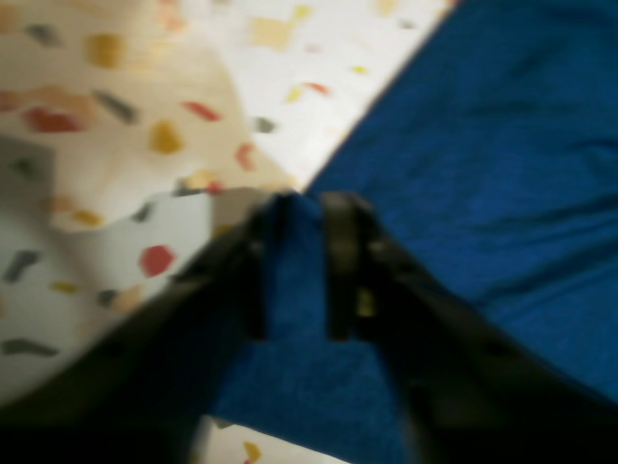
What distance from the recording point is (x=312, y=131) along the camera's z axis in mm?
155

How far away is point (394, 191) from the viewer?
0.169 metres

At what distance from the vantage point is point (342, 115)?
15.7 cm

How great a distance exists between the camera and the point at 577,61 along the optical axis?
177 mm

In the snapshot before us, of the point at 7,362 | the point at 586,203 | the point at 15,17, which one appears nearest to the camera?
the point at 15,17

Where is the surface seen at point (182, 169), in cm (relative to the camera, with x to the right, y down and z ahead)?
(-5.3, -2.6, 14.6)

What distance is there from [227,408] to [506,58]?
216mm

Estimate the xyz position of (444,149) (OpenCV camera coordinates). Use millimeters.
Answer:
(66, -40, 171)

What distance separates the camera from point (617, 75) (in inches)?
7.24

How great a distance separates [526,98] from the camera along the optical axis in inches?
6.88

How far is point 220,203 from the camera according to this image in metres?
0.152

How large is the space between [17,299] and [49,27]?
0.104 metres

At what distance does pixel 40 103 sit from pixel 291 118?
0.094 meters

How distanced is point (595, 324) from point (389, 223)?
15.8 centimetres

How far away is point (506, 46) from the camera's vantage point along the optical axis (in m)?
0.168

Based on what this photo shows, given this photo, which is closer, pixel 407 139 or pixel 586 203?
pixel 407 139

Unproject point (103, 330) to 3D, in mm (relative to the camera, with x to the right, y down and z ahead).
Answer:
(-89, 42, 149)

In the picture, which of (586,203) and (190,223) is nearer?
(190,223)

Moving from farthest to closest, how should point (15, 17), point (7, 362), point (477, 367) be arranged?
point (7, 362)
point (15, 17)
point (477, 367)

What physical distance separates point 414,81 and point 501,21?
53 mm

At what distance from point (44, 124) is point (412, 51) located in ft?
0.506

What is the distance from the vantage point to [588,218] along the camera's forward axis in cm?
19.7

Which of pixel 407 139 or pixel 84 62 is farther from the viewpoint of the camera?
pixel 407 139
